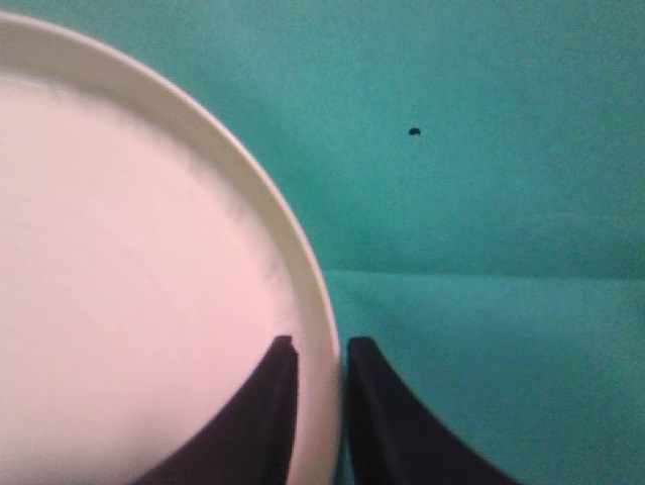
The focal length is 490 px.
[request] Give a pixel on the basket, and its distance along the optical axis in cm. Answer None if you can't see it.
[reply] None
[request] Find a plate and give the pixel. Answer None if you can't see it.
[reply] [120, 274]
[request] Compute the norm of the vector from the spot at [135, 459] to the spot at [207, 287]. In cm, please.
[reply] Around 5.5 centimetres.
